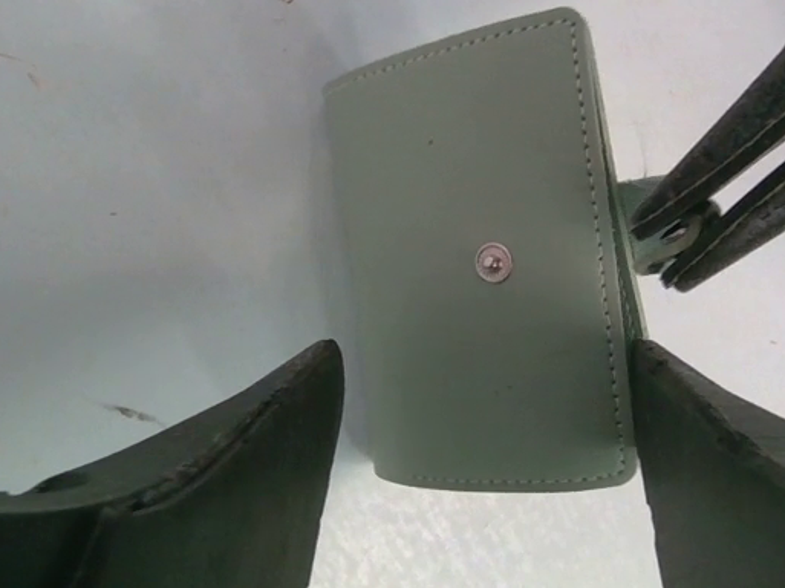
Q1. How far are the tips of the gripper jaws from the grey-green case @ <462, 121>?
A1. Around 2.1 in.

